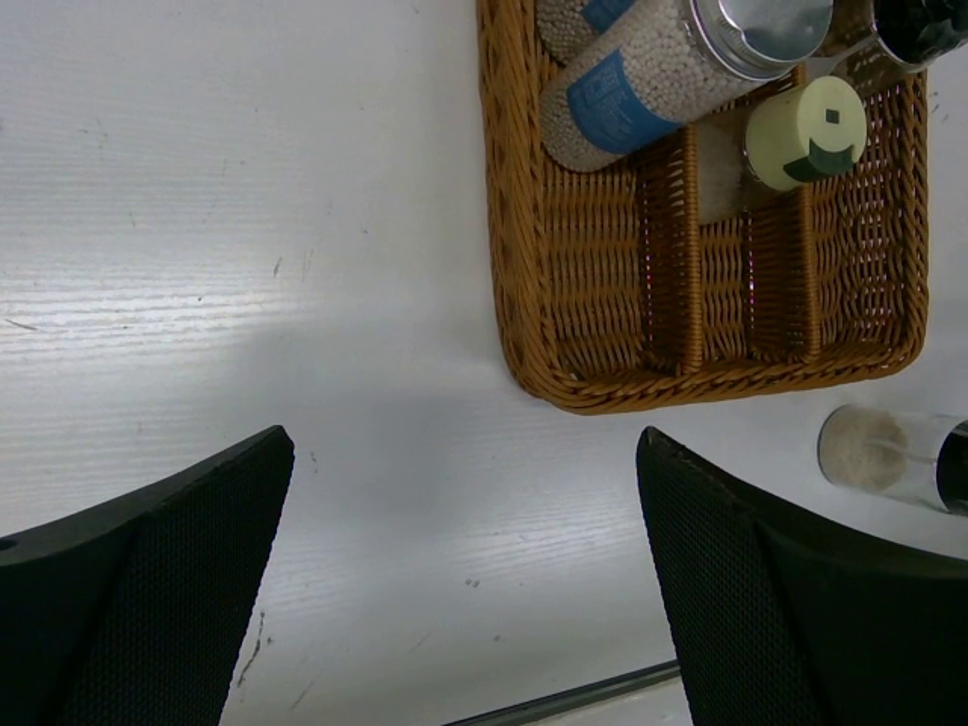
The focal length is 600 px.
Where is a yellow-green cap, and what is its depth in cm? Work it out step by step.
Location: (805, 132)
Edge pixels: (790, 89), (819, 179)
Size in the image = sqrt((819 - 790)^2 + (179 - 89)^2) = 95 px
Physical size ≈ 4.5 cm
Depth = focal length * physical size / size in the image = 600 * 4.5 / 95 = 28.4 cm
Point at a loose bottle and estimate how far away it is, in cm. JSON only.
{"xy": [885, 451], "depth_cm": 40.0}
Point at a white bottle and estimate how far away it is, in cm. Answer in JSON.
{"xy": [651, 77], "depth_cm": 25.3}
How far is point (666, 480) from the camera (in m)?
0.120
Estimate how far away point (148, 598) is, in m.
0.088
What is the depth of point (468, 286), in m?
0.343
